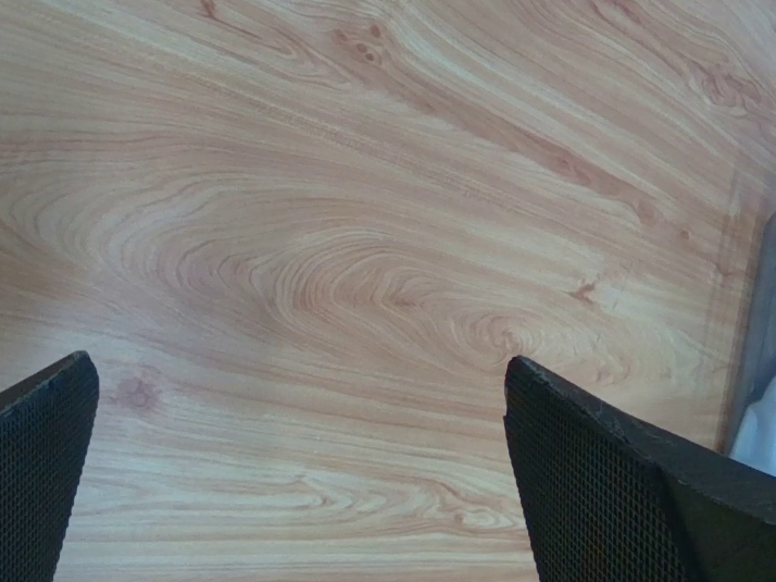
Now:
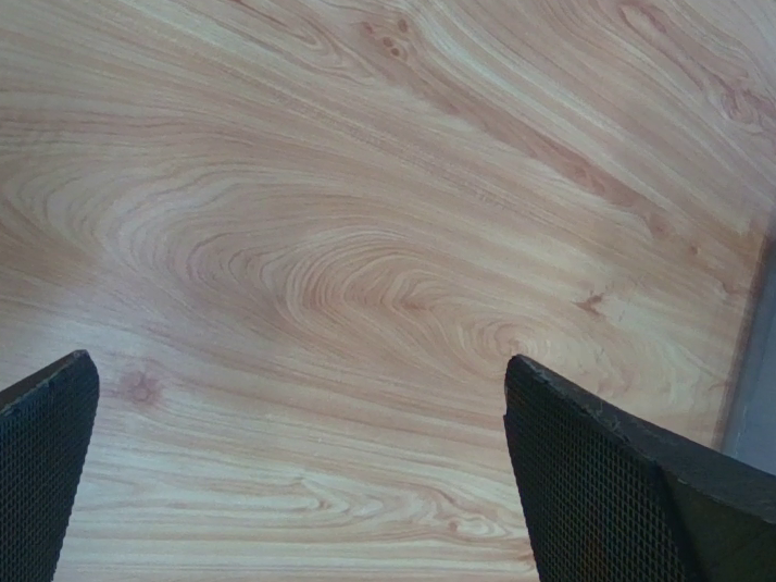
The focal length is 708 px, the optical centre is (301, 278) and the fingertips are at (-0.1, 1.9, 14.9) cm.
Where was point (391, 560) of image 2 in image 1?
[398, 554]
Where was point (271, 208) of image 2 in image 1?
[256, 213]
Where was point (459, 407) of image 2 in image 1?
[456, 400]
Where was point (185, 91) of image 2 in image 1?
[165, 106]
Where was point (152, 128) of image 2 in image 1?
[136, 143]
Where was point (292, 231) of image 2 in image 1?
[279, 235]
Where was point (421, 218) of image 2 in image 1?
[405, 216]
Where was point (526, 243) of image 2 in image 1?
[513, 235]
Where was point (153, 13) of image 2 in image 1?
[130, 33]
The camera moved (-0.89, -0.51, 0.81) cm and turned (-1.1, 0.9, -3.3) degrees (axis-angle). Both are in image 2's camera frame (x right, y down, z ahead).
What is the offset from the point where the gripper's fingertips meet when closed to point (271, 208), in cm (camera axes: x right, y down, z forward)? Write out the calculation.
Same point in image 1: (256, 213)
Lens distortion: small
With the camera's turn undone = (256, 213) rotated by (1.1, -0.9, 3.3) degrees = (249, 196)
Disparity in x = 249 − 271 = -22 px
Pixels from centre = 249 − 301 = -52 px
Depth = (focal length × move right − pixels from centre × move ahead) ÷ disparity = (708 × (-0.89) − (-52) × 0.81) ÷ (-22) = (-630.12 − (-42.12)) ÷ (-22) = -588 ÷ (-22) = 26.7 cm
Right of the camera = (x − centre x) × depth ÷ focal length = (271 − 301) × 26.7 ÷ 708 = -1.1 cm
Down from the camera = (y − centre y) × depth ÷ focal length = (208 − 278) × 26.7 ÷ 708 = -2.6 cm
From the fingertips = (right, down, depth) − fingertips = (-1.1, -2.6, 26.7) − (-0.1, 1.9, 14.9) = (-1.0, -4.5, 11.8) cm
Between the fingers? no
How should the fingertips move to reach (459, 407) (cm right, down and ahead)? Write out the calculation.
Same point in image 1: (456, 400)
Lens distortion: small
With the camera's turn undone = (456, 400) rotated by (1.1, -0.9, 3.3) degrees = (437, 394)
Disparity in x = 437 − 459 = -22 px
Pixels from centre = 437 − 301 = 136 px
Depth = (focal length × move right − pixels from centre × move ahead) ÷ disparity = (708 × (-0.89) − 136 × 0.81) ÷ (-22) = (-630.12 − 110.16) ÷ (-22) = -740.28 ÷ (-22) = 33.6 cm
Right of the camera = (x − centre x) × depth ÷ focal length = (459 − 301) × 33.6 ÷ 708 = 7.5 cm
Down from the camera = (y − centre y) × depth ÷ focal length = (407 − 278) × 33.6 ÷ 708 = 6.1 cm
From the fingertips = (right, down, depth) − fingertips = (7.5, 6.1, 33.6) − (-0.1, 1.9, 14.9) = (7.6, 4.2, 18.7) cm
Between the fingers? no
